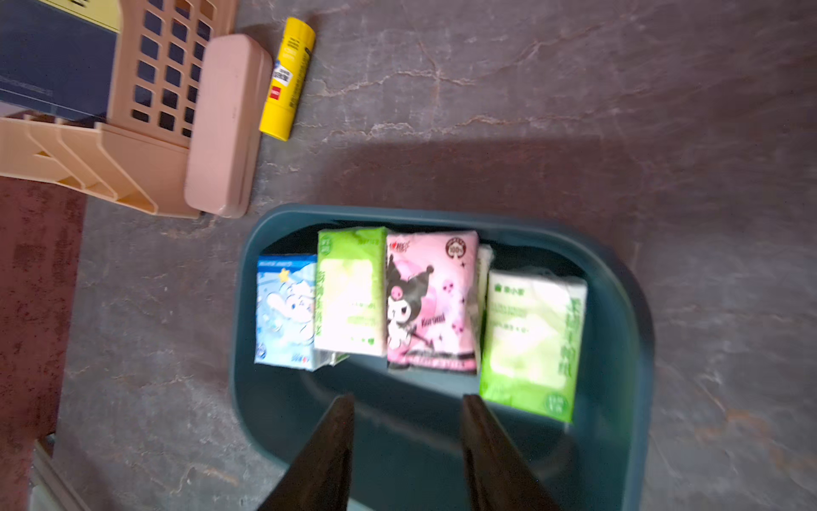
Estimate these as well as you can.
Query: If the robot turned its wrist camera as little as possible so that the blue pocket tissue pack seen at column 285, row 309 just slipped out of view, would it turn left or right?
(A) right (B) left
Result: A
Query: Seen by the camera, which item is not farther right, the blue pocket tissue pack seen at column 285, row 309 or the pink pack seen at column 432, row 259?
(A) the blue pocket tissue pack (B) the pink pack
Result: A
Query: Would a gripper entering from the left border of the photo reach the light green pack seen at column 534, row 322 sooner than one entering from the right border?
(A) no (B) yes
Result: A
